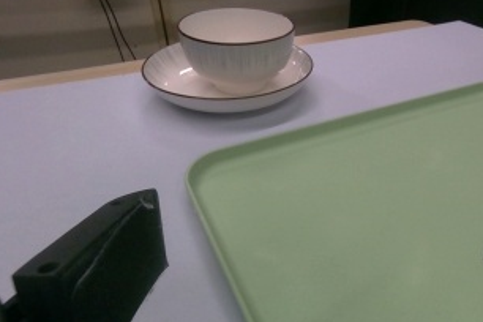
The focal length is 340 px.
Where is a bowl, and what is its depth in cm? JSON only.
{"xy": [228, 29], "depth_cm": 38.1}
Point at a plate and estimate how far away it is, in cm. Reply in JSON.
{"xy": [185, 84], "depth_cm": 37.9}
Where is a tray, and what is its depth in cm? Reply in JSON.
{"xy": [343, 204], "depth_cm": 24.0}
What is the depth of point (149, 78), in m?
0.35
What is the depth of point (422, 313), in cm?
17.9
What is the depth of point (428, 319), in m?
0.18
